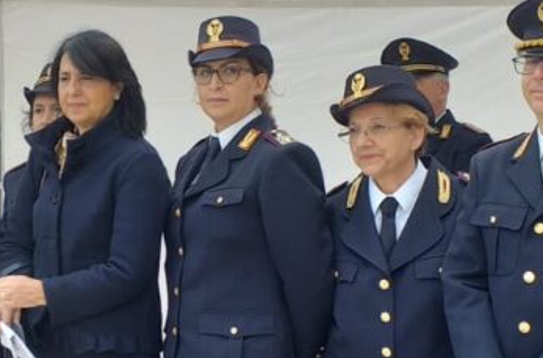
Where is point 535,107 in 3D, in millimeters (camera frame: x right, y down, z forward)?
(586, -160, 2755)

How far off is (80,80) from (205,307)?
665 mm

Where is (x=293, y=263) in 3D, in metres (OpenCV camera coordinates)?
(0.05, 0.20, 2.87)

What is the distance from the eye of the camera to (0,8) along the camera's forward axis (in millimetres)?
7188

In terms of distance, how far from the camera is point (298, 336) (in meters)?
2.94

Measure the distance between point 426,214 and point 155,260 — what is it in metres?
0.68

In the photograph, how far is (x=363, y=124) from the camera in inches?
114

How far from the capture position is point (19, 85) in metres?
7.30

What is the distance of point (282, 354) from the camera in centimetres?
290

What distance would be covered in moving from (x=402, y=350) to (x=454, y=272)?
23 centimetres

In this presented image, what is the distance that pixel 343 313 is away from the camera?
9.45 feet

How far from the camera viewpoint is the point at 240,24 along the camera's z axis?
306 centimetres

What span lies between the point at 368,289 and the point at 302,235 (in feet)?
0.66

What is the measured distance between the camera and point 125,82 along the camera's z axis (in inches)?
122

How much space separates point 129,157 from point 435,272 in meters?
0.82

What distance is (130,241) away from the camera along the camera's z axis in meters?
2.96

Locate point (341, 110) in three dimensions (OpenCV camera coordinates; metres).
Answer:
(0.17, -0.17, 2.93)

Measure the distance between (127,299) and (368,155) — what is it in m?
0.69
